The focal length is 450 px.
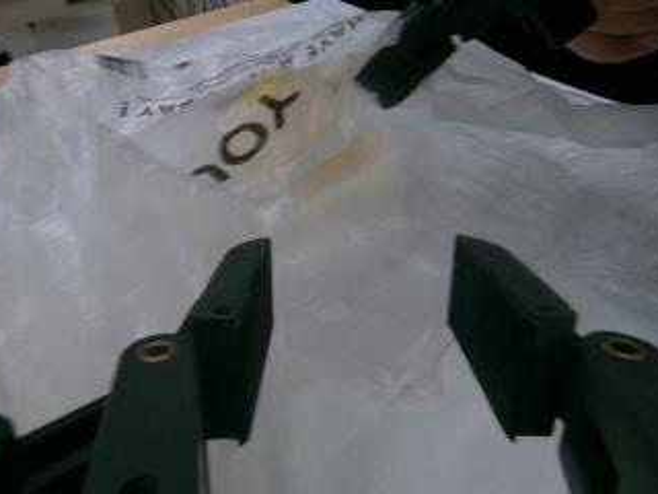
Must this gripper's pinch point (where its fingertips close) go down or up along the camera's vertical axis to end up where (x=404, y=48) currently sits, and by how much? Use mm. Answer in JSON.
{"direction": "up", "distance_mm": 90}

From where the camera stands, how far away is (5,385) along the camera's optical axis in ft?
0.590

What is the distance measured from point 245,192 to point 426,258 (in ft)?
0.379

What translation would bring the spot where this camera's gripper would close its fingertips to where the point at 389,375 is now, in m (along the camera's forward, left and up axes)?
(0.079, -0.019, -0.048)

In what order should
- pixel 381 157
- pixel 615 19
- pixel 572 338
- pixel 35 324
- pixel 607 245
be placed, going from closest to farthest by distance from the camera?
pixel 572 338
pixel 615 19
pixel 35 324
pixel 607 245
pixel 381 157

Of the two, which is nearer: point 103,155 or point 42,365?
point 42,365

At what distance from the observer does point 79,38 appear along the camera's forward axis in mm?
1854

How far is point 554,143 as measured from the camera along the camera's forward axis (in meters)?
0.323

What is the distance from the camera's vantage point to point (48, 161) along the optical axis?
11.12 inches

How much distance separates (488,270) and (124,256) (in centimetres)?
20.1

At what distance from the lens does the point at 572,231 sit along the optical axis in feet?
0.855

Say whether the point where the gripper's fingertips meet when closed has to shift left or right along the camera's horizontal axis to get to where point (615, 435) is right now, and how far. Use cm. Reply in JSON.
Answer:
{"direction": "right", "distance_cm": 2.8}

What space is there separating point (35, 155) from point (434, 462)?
0.298 meters

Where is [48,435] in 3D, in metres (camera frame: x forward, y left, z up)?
(0.062, 0.040, -0.027)

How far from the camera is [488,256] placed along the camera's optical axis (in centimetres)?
9.3

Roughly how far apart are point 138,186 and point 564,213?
0.259 meters

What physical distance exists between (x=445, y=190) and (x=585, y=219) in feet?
0.272

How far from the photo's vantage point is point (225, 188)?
10.78 inches

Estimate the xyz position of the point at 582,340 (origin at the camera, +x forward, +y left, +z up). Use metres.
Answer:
(0.069, -0.039, -0.014)

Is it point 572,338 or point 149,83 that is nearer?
point 572,338

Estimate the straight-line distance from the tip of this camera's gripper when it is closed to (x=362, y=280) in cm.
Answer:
11.6

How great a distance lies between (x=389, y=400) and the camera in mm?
185

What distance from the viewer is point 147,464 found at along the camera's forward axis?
0.047 metres

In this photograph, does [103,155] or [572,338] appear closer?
[572,338]

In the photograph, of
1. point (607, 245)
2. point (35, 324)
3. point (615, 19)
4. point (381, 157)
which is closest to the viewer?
point (615, 19)

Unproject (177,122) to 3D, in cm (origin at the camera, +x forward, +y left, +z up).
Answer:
(30.8, 10.5, 8.7)

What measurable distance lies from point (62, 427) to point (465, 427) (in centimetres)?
15.5
